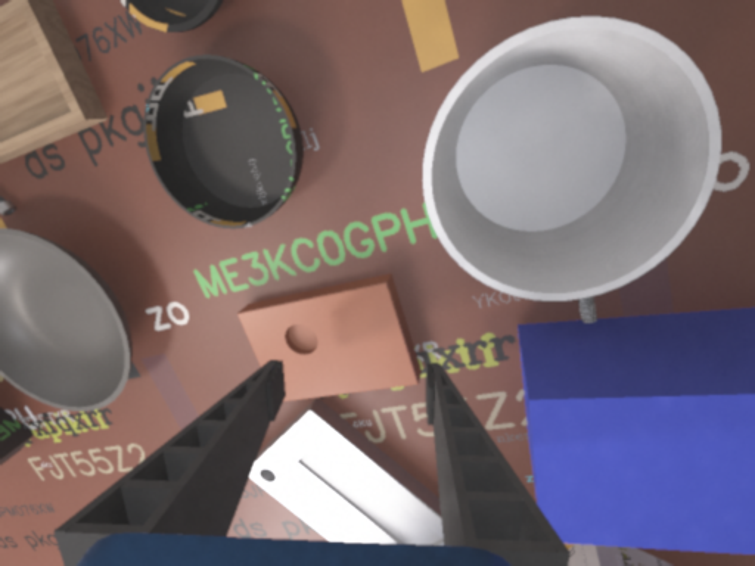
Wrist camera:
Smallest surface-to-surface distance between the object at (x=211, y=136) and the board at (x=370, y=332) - 4.1 centimeters
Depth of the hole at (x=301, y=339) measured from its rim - 0.5 centimeters
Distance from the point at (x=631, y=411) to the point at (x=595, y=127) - 10.1 centimeters
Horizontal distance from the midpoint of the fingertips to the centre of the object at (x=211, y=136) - 11.1 centimeters
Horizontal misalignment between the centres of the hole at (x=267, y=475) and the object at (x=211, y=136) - 18.7 centimeters
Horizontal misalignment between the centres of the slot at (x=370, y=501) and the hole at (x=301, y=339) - 10.6 centimeters
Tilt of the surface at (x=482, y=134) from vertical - 90 deg
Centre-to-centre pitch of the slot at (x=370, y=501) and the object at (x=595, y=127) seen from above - 20.1 centimeters
